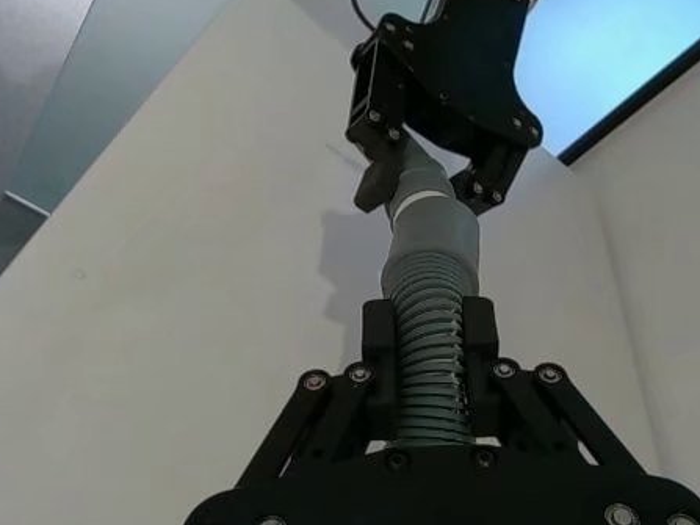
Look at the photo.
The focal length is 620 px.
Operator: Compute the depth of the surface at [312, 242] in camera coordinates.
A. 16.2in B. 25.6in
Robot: A
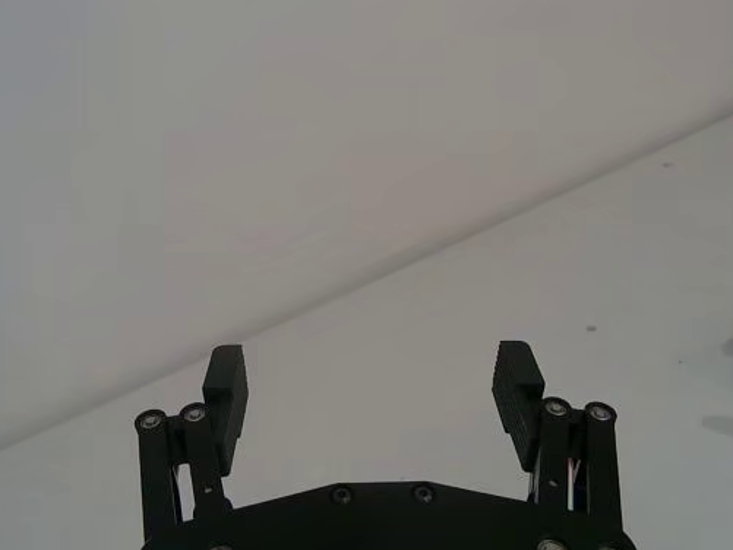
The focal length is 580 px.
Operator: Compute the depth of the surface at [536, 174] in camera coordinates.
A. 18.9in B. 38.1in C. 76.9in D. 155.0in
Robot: A
